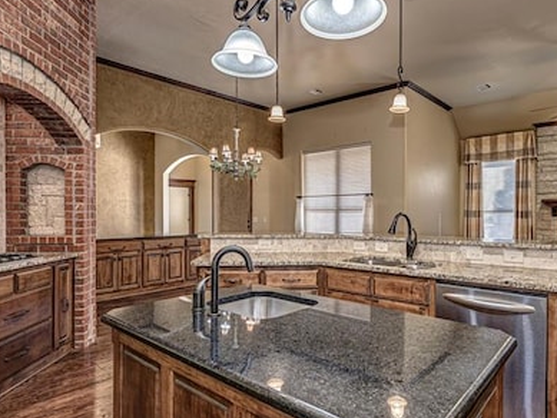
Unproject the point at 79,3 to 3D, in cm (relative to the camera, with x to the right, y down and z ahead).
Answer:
(-168, -176, 352)

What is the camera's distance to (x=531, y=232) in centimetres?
669

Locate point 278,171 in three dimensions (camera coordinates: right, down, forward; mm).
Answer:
(46, -737, 7601)

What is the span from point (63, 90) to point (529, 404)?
402 centimetres

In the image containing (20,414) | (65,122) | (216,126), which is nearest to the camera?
(20,414)

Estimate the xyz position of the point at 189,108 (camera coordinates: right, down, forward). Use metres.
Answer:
(-1.32, -1.54, 6.10)

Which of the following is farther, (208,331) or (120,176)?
(120,176)

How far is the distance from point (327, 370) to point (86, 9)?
12.7ft

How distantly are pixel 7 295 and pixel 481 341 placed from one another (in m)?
3.10

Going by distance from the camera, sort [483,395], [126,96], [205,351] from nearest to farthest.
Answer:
[483,395], [205,351], [126,96]

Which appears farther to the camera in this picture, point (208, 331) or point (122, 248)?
point (122, 248)

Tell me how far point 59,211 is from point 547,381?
3983mm

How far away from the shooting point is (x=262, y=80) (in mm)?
5872

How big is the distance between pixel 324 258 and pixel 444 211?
4.56m

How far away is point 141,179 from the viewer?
8.03 metres

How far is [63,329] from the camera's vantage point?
11.7 feet

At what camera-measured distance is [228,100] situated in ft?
21.9

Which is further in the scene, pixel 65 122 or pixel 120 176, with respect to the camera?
pixel 120 176

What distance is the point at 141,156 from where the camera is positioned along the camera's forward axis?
803 centimetres

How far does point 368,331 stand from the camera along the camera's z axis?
1344 millimetres

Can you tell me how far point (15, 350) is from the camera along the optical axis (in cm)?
299

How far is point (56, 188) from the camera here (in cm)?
372

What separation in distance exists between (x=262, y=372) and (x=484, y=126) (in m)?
7.58
